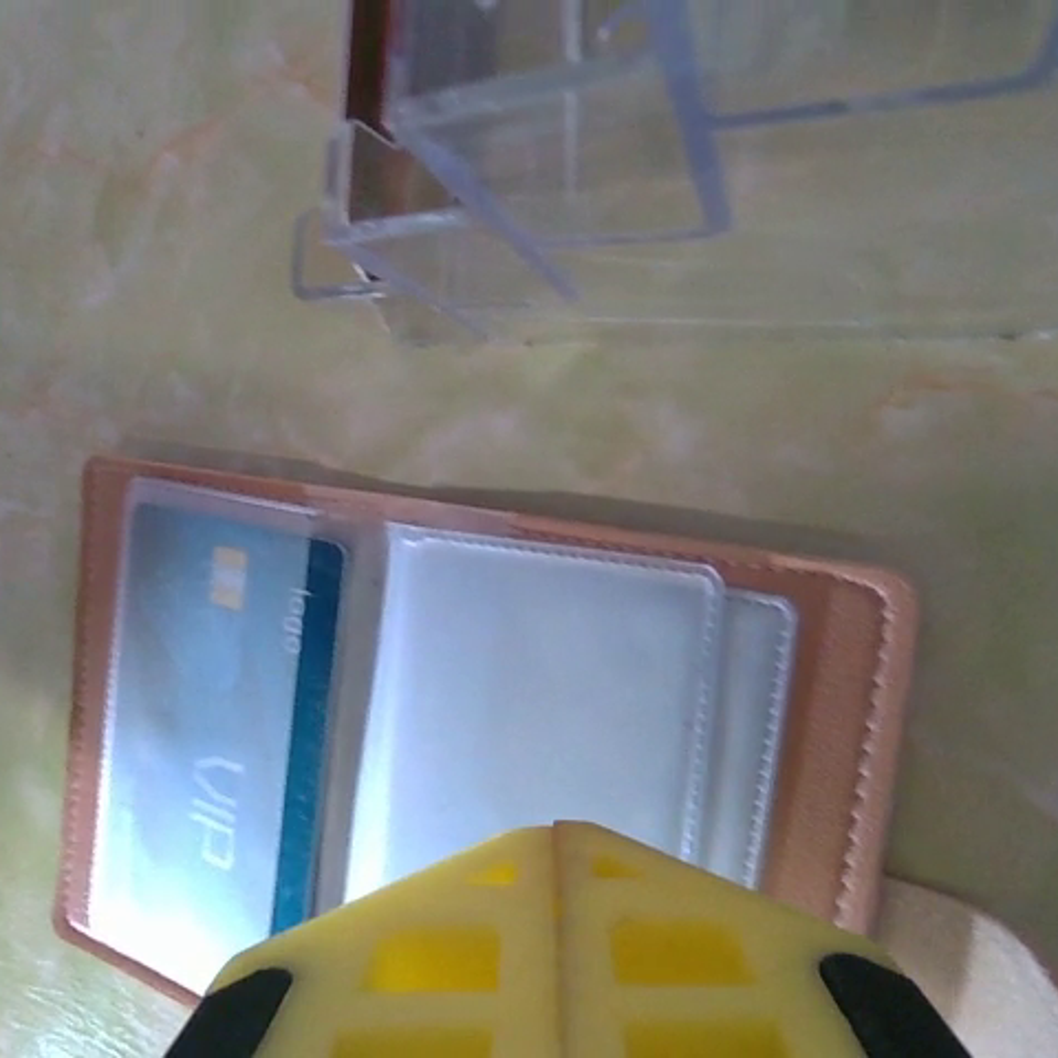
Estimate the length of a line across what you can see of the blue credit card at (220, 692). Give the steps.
Actual span ~ 9.5 cm
Edge pixels: (191, 988), (240, 499)
Span in the image = sqrt((240 - 191)**2 + (988 - 499)**2) = 491 px
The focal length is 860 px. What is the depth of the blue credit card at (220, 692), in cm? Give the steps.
Depth = focal length * actual span / span in the image = 860 * 9.5 / 491 = 16.6 cm
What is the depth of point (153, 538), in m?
0.166
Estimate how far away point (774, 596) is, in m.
0.119
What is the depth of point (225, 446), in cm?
16.9
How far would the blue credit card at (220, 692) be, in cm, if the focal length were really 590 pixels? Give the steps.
Depth = focal length * actual span / span in the image = 590 * 9.5 / 491 = 11.4 cm
